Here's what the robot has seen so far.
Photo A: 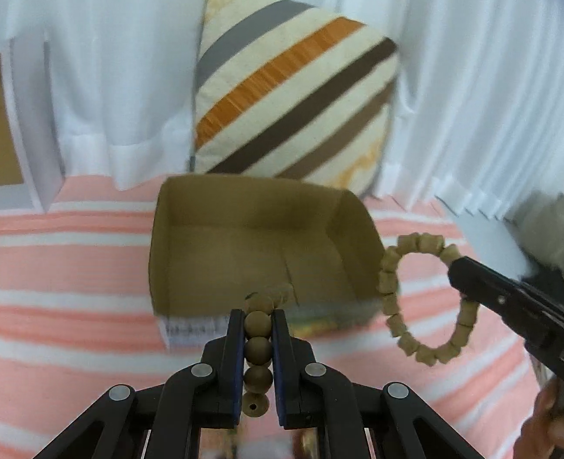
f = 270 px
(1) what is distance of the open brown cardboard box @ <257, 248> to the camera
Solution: The open brown cardboard box @ <257, 248> has a depth from the camera of 0.401m.
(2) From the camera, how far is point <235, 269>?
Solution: From the look of it, point <235, 269> is 0.360m from the camera.
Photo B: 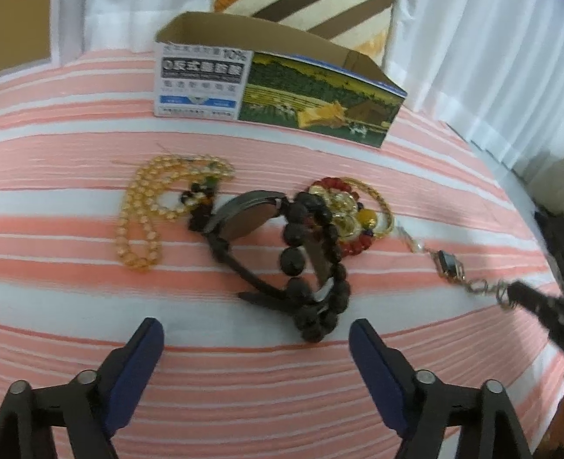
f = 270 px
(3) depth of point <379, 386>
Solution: The scene depth at point <379, 386> is 0.079m.
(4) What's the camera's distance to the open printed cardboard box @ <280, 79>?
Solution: The open printed cardboard box @ <280, 79> is at a depth of 0.231m.
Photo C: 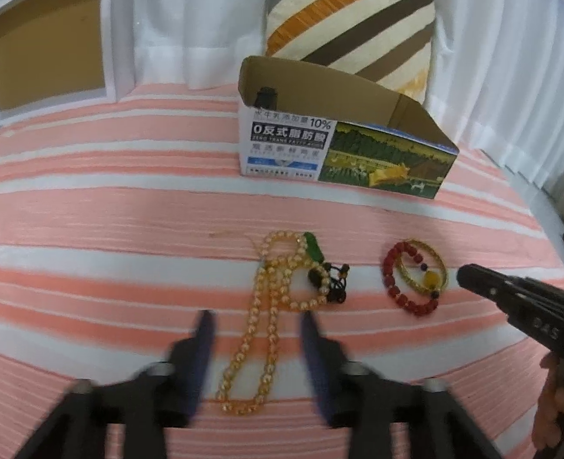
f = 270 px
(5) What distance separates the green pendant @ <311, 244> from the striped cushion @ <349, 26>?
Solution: The vector from the green pendant @ <311, 244> to the striped cushion @ <349, 26> has a length of 0.448m.
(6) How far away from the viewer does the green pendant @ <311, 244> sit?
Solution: The scene depth at the green pendant @ <311, 244> is 0.227m.
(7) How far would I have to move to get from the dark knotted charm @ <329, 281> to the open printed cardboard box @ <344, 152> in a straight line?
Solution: Measured in 3D, the distance from the dark knotted charm @ <329, 281> to the open printed cardboard box @ <344, 152> is 0.149m.
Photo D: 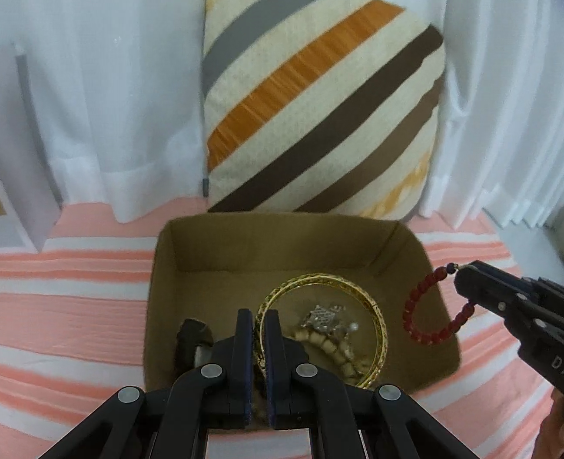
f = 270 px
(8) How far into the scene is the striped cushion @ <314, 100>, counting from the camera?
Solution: The distance from the camera to the striped cushion @ <314, 100> comes out to 0.299m.
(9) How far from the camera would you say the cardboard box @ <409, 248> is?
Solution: The distance from the camera to the cardboard box @ <409, 248> comes out to 0.310m.
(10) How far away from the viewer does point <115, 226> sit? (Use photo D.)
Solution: In camera coordinates, point <115, 226> has a depth of 0.352m.
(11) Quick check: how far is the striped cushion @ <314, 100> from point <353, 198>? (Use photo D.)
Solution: The estimated distance from point <353, 198> to the striped cushion @ <314, 100> is 0.156m.
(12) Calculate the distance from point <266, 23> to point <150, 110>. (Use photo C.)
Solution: Going straight from point <266, 23> to point <150, 110> covers 0.290m.
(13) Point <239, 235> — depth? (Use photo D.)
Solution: The z-distance from the camera to point <239, 235> is 0.284m.
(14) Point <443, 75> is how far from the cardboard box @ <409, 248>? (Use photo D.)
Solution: A string stretched from the cardboard box @ <409, 248> to point <443, 75> would measure 0.312m.
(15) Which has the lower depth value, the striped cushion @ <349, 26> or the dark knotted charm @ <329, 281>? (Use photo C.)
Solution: Looking at the striped cushion @ <349, 26> and the dark knotted charm @ <329, 281>, what sits nearer the lens is the dark knotted charm.
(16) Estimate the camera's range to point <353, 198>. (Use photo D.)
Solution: From the look of it, point <353, 198> is 0.389m from the camera.
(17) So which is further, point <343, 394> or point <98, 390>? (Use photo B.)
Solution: Measured from the camera, the farther of point <343, 394> and point <98, 390> is point <343, 394>.
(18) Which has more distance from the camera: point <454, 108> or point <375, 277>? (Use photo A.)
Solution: From the camera's viewpoint, the farther of point <375, 277> and point <454, 108> is point <454, 108>.
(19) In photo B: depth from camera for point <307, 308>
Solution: From the look of it, point <307, 308> is 0.125m from the camera.
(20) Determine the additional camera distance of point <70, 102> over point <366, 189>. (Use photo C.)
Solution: The extra depth of point <70, 102> over point <366, 189> is 0.054m.
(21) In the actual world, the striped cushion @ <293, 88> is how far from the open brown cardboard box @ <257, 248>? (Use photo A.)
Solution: The estimated distance from the open brown cardboard box @ <257, 248> to the striped cushion @ <293, 88> is 0.262m.
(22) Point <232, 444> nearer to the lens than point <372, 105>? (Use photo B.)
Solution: yes
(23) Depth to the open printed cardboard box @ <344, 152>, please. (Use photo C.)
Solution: The camera is separated from the open printed cardboard box @ <344, 152> by 0.276m.
